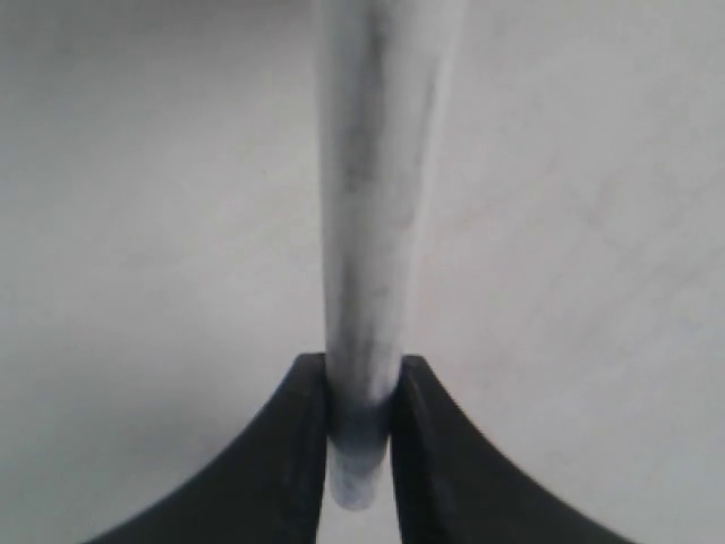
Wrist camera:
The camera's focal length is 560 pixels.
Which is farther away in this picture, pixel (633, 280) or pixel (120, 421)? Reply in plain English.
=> Pixel (120, 421), it's more distant.
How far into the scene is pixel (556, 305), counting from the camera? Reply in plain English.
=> Pixel (556, 305) sits about 6.7 in away.
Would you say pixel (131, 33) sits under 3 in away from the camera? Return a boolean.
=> False
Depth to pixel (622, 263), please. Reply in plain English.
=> It's about 6.4 in away.
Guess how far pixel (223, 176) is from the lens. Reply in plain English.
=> 6.6 in.
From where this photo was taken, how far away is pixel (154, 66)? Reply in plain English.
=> The camera is 6.3 in from pixel (154, 66).
